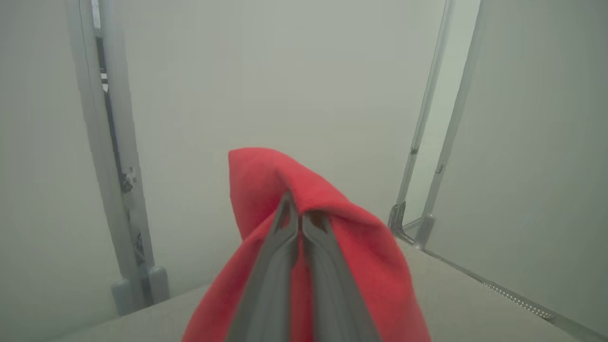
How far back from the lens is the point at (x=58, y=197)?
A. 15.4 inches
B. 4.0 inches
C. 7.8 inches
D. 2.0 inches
A
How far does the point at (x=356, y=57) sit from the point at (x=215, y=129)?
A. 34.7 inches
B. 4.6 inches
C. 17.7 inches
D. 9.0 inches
C
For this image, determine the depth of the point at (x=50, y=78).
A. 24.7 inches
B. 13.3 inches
B
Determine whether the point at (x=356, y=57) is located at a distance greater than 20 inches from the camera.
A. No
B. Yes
B
